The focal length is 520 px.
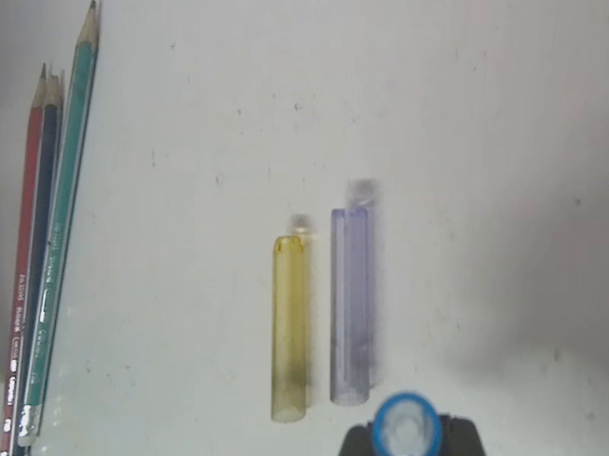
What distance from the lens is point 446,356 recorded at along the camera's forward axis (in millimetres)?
126

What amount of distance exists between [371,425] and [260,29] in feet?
0.385

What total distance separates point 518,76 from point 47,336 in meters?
0.228

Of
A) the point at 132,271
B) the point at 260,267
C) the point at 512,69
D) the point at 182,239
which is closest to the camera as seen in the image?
the point at 512,69

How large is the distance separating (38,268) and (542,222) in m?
0.228

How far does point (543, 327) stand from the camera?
0.362ft

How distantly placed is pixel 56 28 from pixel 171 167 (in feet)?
0.342

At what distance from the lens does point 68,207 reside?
240 millimetres

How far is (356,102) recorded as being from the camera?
0.140 meters

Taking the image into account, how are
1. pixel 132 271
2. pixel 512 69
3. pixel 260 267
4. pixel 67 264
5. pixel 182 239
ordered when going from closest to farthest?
pixel 512 69 → pixel 260 267 → pixel 182 239 → pixel 132 271 → pixel 67 264

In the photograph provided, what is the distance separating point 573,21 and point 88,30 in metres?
0.196

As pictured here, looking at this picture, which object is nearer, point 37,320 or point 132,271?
point 132,271

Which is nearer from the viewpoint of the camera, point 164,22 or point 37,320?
point 164,22

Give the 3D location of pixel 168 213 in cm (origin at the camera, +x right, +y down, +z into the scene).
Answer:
(-4.7, -0.6, 19.6)

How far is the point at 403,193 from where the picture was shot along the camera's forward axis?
0.131 meters

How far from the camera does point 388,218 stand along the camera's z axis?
0.135 metres

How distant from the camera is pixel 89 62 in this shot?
8.92 inches

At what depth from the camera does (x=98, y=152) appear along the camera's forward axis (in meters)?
0.225

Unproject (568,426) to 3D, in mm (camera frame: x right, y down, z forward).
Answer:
(57, 39, 109)

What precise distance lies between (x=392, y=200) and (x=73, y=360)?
170 mm

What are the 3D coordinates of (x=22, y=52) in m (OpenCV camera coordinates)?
(-0.135, -0.082, 0.265)

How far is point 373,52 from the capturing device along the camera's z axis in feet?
0.444

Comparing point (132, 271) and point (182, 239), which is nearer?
point (182, 239)
